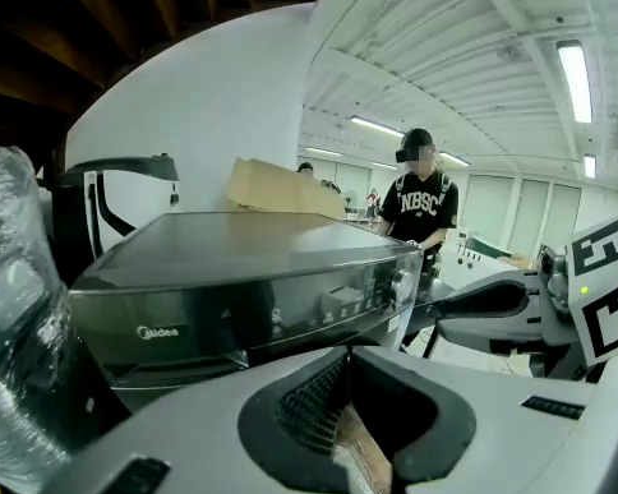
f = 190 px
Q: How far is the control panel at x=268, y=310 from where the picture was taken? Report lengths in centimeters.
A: 22.3
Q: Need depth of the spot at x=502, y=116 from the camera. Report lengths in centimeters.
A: 168.4
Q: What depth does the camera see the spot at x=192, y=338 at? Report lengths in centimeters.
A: 19.2
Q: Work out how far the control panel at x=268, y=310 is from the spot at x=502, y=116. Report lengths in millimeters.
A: 3843
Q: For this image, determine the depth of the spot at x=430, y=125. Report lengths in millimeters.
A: 2969
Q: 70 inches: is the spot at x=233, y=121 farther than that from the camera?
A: No
